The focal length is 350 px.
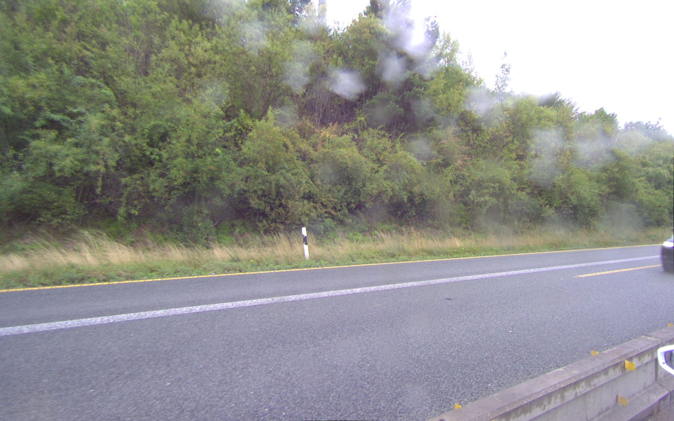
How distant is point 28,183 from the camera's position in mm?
9104

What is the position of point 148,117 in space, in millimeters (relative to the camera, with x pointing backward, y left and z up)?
(-10990, 6078, 2934)

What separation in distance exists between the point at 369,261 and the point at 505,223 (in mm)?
13377

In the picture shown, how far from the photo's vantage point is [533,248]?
1456cm

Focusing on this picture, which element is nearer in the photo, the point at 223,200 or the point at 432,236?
the point at 223,200

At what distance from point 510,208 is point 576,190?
4807 millimetres

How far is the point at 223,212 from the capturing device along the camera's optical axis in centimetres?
1238

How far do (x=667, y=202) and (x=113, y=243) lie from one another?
41784mm

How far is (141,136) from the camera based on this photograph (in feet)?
40.9

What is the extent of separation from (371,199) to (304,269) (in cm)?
872

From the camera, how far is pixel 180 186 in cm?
1056

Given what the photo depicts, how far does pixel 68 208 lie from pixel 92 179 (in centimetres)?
99

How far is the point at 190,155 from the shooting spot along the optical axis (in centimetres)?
1187

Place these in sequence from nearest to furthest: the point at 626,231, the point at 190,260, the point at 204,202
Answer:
1. the point at 190,260
2. the point at 204,202
3. the point at 626,231

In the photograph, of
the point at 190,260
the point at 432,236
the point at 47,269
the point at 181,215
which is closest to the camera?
the point at 47,269

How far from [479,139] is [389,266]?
1803 centimetres

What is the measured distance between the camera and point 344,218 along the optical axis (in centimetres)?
1422

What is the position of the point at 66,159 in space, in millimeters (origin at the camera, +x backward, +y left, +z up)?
(-8751, 6918, 1308)

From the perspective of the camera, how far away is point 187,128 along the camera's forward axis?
10.2m

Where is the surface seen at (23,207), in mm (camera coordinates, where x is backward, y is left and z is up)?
(-9394, 8599, 137)

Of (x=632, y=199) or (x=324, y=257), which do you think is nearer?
(x=324, y=257)

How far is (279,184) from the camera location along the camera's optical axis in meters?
12.5

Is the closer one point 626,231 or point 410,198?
point 410,198
